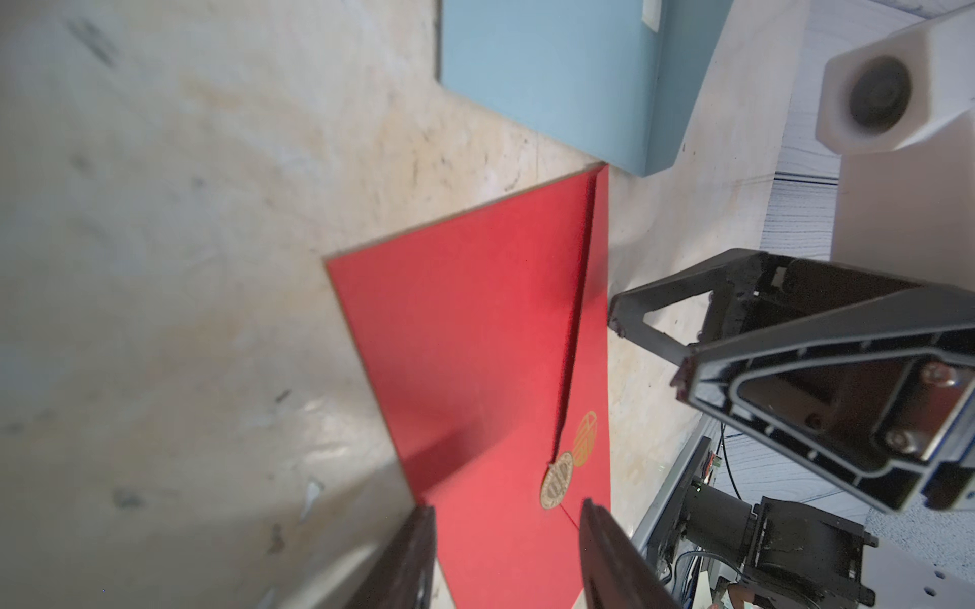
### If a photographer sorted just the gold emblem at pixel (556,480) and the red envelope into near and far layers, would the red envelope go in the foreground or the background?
the foreground

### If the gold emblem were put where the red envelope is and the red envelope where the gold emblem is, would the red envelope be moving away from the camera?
yes

